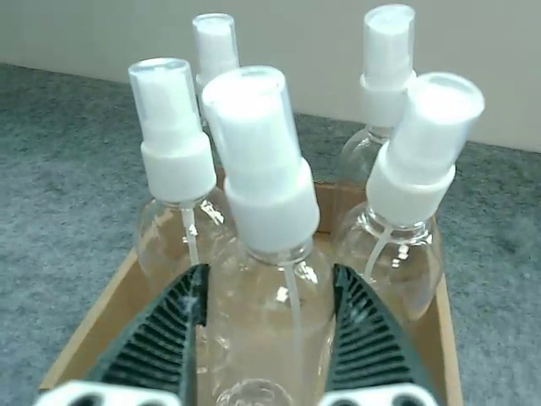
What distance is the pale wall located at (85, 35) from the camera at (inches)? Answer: 17.2 inches
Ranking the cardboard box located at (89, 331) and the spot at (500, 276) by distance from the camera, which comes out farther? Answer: the spot at (500, 276)
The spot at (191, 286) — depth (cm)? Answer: 11.0 centimeters
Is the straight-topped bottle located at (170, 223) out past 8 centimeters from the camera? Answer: yes
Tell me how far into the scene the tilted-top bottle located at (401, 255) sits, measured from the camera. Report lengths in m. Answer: 0.129 meters
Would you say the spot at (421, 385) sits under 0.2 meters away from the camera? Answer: yes
